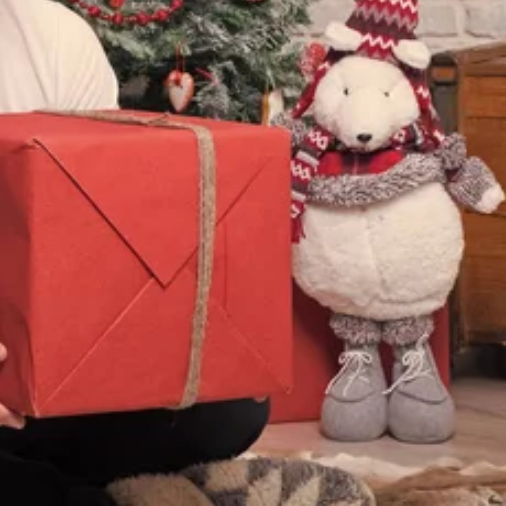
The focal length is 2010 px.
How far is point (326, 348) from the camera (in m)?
3.342
